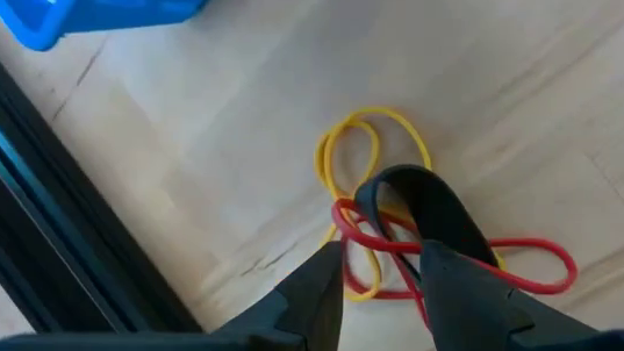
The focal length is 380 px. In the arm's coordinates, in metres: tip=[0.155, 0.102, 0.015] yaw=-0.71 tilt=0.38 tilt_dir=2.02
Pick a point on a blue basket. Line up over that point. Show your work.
Blue basket: pixel (38, 14)
Going straight down, the gripper lands at: (400, 241)
Error right in the image ~ -0.090 m
Error up in the image ~ 0.069 m
Image right, in the arm's axes = (cos(yaw), sin(yaw)) = (cos(-0.71), sin(-0.71)) = (0.758, -0.652)
Image up, in the arm's axes = (-sin(yaw), cos(yaw)) = (0.652, 0.758)
Move = error right * image right + error up * image up = -0.090 * (0.758, -0.652) + 0.069 * (0.652, 0.758) = (-0.023, 0.111) m
Target = tip + move = (0.155, 0.102) + (-0.023, 0.111) = (0.132, 0.213) m
Length of the move = sqrt((-0.023)**2 + 0.111**2) = 0.113 m
Lined up to begin with (within 0.02 m)? 0.113 >= 0.02, so no
